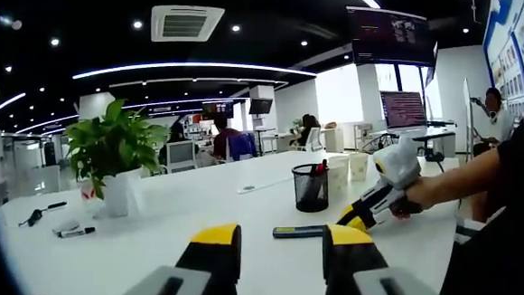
**Question:** For a narrow frame that holds only half the photo, left or right, which half should go in so the square air vent is excluded?
**Answer:** right

**Question:** A curtain is lowered over the photo from its top edge. Which of the square air vent or the potted plant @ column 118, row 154 gets covered first?
**Answer:** the square air vent

**Question:** If I tell someone to run a cable straight from the camera to one object, which needs more cable, the square air vent or the potted plant?
**Answer:** the square air vent

